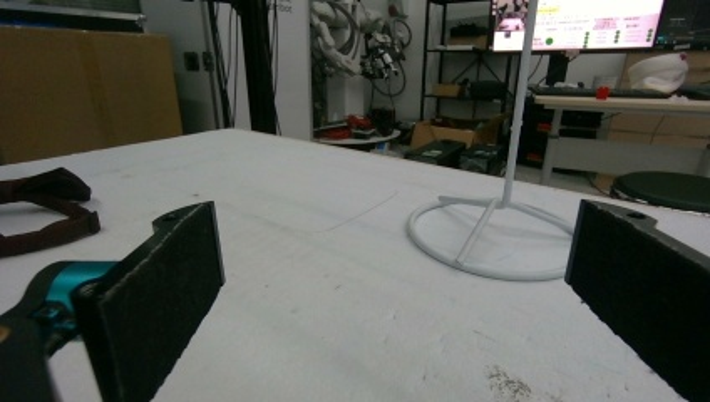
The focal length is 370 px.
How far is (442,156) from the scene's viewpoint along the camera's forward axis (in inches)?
66.42

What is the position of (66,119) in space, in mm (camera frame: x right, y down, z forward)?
(-1288, -359, 1609)

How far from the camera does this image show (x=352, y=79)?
10.793 feet

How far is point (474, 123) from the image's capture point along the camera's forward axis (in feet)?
9.227

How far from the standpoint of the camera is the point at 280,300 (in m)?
0.218

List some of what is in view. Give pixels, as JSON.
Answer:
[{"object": "bow tie", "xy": [42, 208]}]

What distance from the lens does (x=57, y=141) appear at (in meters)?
1.597

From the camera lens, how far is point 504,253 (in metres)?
0.267

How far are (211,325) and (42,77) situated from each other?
191.1cm

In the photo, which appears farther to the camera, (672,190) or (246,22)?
(246,22)

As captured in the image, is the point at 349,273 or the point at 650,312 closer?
the point at 650,312

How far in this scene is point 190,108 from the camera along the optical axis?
7.865 ft

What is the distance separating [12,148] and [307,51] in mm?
1812

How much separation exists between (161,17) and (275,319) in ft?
8.660

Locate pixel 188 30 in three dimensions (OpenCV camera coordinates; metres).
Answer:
(-1.002, -1.018, 2.173)

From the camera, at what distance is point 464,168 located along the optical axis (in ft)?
5.914

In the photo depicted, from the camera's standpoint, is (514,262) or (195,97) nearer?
(514,262)

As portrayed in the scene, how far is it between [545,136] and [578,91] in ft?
4.064
